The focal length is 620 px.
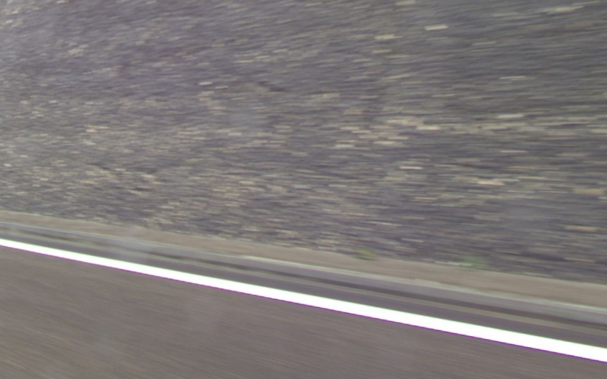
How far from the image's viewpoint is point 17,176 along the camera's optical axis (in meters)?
10.9

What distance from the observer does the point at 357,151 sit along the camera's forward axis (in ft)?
24.5

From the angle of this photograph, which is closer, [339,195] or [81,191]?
[339,195]

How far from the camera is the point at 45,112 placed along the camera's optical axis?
1086cm

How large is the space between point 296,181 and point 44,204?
5.02m

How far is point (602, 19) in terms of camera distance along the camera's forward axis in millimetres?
6420

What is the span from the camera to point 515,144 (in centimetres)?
665

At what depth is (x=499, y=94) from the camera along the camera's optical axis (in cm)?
678

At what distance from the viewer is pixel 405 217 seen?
7040mm

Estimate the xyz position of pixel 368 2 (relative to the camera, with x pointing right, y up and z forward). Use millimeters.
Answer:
(785, 2225, 7703)

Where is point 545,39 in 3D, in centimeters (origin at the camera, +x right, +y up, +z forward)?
(238, 148, 667)

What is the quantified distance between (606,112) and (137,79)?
647cm

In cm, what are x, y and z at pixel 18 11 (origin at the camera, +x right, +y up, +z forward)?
(-605, 368, 1221)

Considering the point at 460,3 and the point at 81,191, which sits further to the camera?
the point at 81,191

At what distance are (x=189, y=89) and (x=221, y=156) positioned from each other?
4.01ft

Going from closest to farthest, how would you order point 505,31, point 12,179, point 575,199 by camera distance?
point 575,199 < point 505,31 < point 12,179

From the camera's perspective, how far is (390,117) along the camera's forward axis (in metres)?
7.34

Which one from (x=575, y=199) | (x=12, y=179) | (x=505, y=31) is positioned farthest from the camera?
(x=12, y=179)

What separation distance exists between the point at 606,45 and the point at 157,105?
584 cm

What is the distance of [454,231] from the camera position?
6.74m

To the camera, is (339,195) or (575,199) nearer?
(575,199)

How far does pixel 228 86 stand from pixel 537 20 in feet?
12.7

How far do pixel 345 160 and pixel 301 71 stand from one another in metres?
1.40
